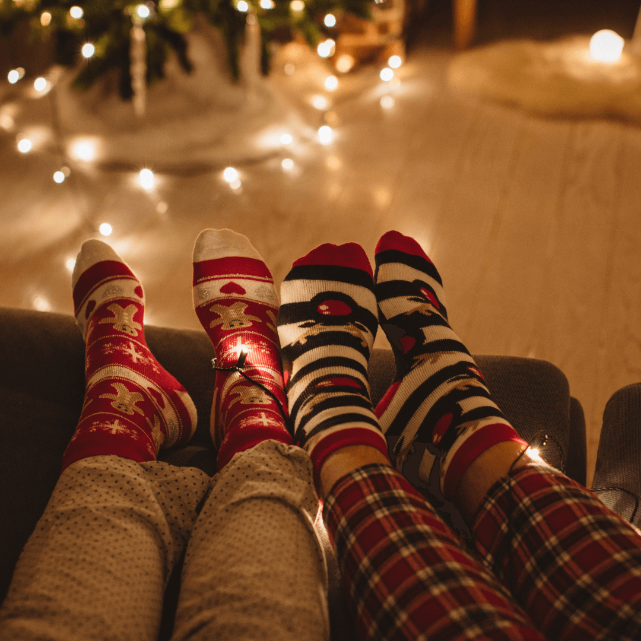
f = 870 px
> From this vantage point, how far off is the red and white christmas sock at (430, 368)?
Estimated at 90.0 centimetres.
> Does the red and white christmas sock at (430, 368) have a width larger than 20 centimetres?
no
